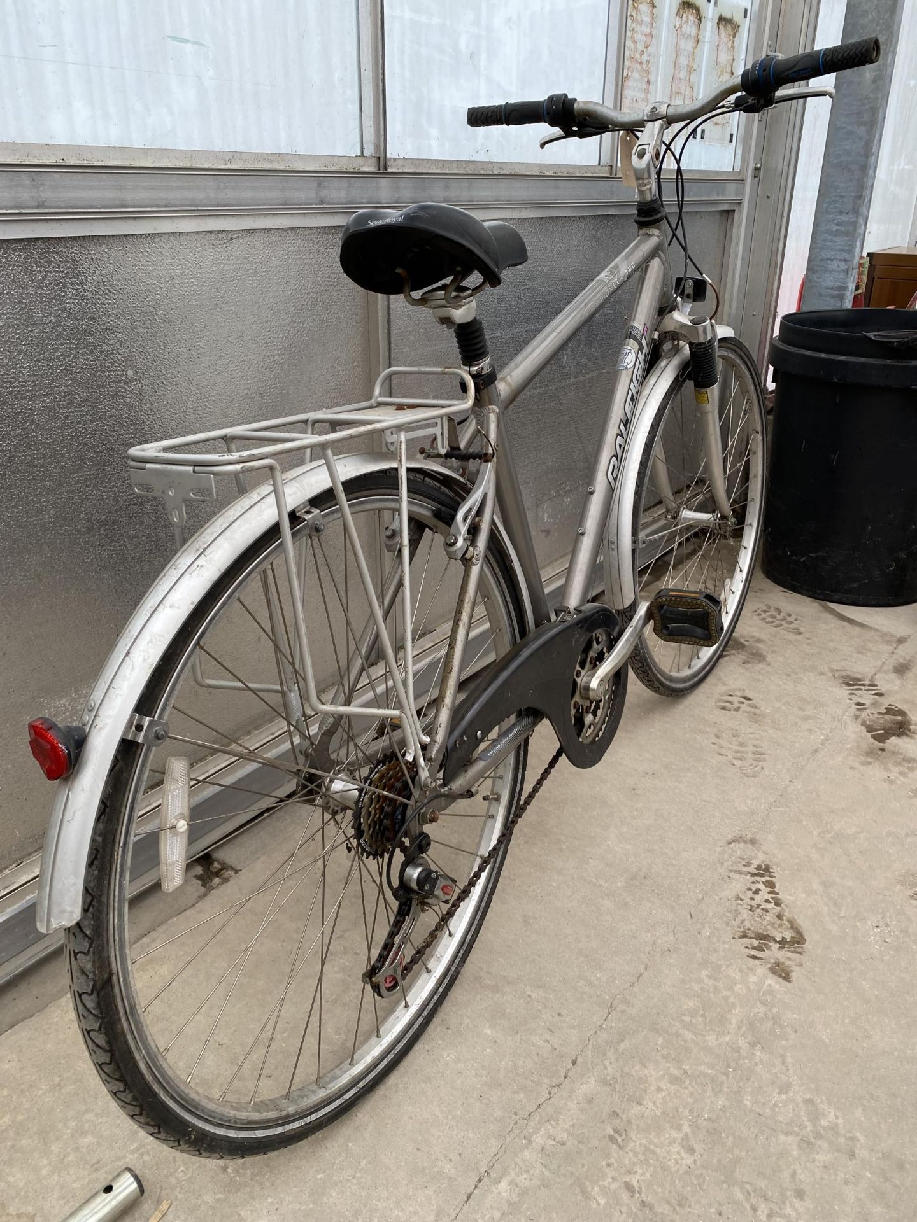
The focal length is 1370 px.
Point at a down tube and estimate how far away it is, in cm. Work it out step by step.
Location: (614, 435)
Edge pixels: (572, 606), (658, 257)
Span in pixels = √((658 − 572)² + (606 − 257)²) = 359 px
Actual span ≈ 47.3 cm
Distance = focal length × actual span / span in pixels = 1370 × 47.3 / 359 = 180.5 cm
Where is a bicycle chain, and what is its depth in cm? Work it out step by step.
Location: (479, 869)
Edge pixels: (404, 979), (563, 749)
Span in pixels = √((563 − 404)² + (979 − 749)²) = 280 px
Actual span ≈ 30.9 cm
Distance = focal length × actual span / span in pixels = 1370 × 30.9 / 280 = 151.2 cm
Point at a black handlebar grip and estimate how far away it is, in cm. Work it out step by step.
Location: (806, 66)
Edge pixels: (742, 82), (881, 48)
Span in pixels = √((881 − 742)² + (82 − 48)²) = 143 px
Actual span ≈ 16.6 cm
Distance = focal length × actual span / span in pixels = 1370 × 16.6 / 143 = 159.0 cm
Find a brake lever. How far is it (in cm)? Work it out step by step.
Location: (777, 98)
Edge pixels: (733, 107), (833, 90)
Span in pixels = √((833 − 733)² + (107 − 90)²) = 101 px
Actual span ≈ 12.6 cm
Distance = focal length × actual span / span in pixels = 1370 × 12.6 / 101 = 170.9 cm
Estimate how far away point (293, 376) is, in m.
1.73
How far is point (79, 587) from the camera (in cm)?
156.4
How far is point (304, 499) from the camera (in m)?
1.28
